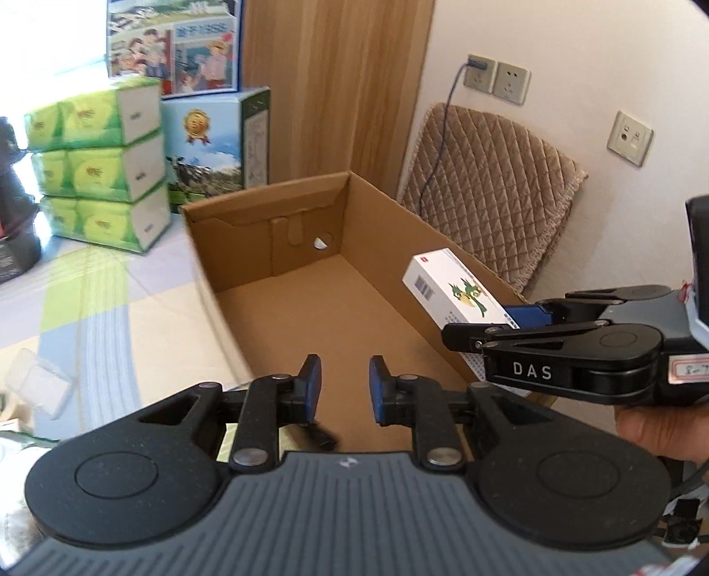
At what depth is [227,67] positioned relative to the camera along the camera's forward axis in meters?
0.399

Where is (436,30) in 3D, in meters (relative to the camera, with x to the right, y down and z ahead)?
(0.230, -0.656, 0.659)

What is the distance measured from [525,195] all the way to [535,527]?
27.18 inches

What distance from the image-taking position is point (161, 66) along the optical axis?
0.362 meters

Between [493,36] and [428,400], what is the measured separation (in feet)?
2.702

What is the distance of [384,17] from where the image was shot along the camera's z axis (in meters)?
0.584

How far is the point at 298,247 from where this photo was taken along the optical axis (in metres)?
0.422

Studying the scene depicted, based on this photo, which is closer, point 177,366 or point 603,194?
point 177,366

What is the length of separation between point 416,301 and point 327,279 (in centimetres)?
12.6

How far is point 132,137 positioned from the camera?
33.3cm

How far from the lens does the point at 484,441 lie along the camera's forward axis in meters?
0.072

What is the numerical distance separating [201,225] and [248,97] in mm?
232

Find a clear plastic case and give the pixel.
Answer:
(37, 383)

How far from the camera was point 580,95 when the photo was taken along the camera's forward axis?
1.526ft

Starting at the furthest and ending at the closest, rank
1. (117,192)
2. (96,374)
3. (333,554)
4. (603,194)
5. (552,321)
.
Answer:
(603,194) > (117,192) > (96,374) > (552,321) > (333,554)

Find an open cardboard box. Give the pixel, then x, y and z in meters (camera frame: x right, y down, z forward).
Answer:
[265,221], at (-0.095, -0.070, 0.368)

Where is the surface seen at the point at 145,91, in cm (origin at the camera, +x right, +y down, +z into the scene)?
(-26.9, -25.2, 32.3)

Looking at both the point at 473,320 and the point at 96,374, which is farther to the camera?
the point at 96,374

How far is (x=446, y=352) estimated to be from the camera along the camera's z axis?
1.164ft
